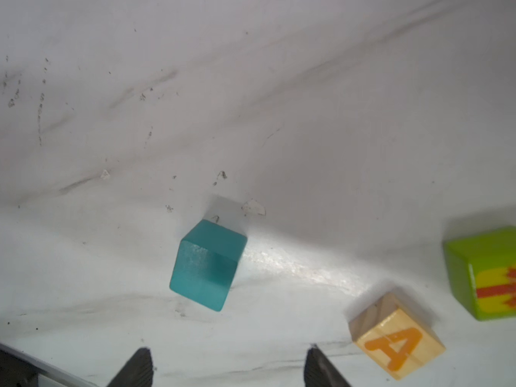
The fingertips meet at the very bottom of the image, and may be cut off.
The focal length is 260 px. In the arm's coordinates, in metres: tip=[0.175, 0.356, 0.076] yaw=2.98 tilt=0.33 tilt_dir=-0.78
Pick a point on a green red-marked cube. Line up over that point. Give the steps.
Green red-marked cube: at (503, 273)
Spot straight below the gripper: (252, 276)
Gap right in the image ≈ 0.105 m
Gap up in the image ≈ 0.024 m
Image right, in the arm's axes = (cos(yaw), sin(yaw)) = (cos(2.98), sin(2.98)) = (-0.987, 0.161)
Image up, in the arm's axes = (-sin(yaw), cos(yaw)) = (-0.161, -0.987)
Move = gap right · image right + gap up · image up = 0.105 · (-0.987, 0.161) + 0.024 · (-0.161, -0.987) = (-0.107, -0.007) m
Goal = tip + move = (0.175, 0.356) + (-0.107, -0.007) = (0.068, 0.349) m
Length of the move = √((-0.107)² + (-0.007)²) = 0.107 m
Already lined up (within 0.02 m)? 0.107 ≥ 0.02, so no
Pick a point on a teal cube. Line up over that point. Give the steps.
Teal cube: at (208, 265)
Spot straight below the gripper: (252, 276)
Gap right in the image ≈ -0.017 m
Gap up in the image ≈ 0.018 m
Image right, in the arm's axes = (cos(yaw), sin(yaw)) = (cos(2.98), sin(2.98)) = (-0.987, 0.161)
Image up, in the arm's axes = (-sin(yaw), cos(yaw)) = (-0.161, -0.987)
Move = gap right · image right + gap up · image up = -0.017 · (-0.987, 0.161) + 0.018 · (-0.161, -0.987) = (0.014, -0.021) m
Goal = tip + move = (0.175, 0.356) + (0.014, -0.021) = (0.189, 0.335) m
Length of the move = √(0.014² + (-0.021)²) = 0.025 m
Already lined up (within 0.02 m)? 0.025 ≥ 0.02, so no
